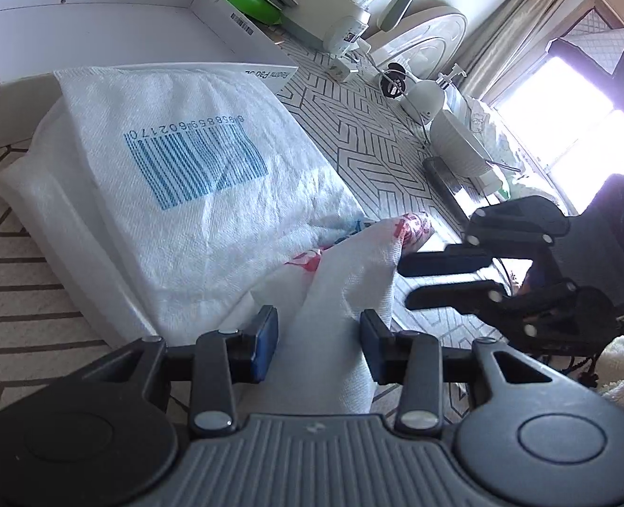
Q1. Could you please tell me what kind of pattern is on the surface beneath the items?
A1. Dark geometric lines

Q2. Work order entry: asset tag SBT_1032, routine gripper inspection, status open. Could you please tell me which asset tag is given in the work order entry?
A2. The asset tag given is SBT_1032.

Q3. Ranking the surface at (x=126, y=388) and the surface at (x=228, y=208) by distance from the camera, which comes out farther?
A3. The surface at (x=228, y=208) lies farther out.

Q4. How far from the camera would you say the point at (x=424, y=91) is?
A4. I'd say 61cm.

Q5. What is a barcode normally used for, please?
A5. Identifying a product when scanned

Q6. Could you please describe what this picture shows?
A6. A black robotic gripper is over a white bag with a blue barcode on a patterned surface, with a white box beside it, another black gripper to the right, and various household items near a bright window.

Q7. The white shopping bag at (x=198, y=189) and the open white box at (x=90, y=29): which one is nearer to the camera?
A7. The closer one is the white shopping bag.

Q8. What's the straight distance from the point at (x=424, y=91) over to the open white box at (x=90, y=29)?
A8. Roughly 58cm in a straight line.

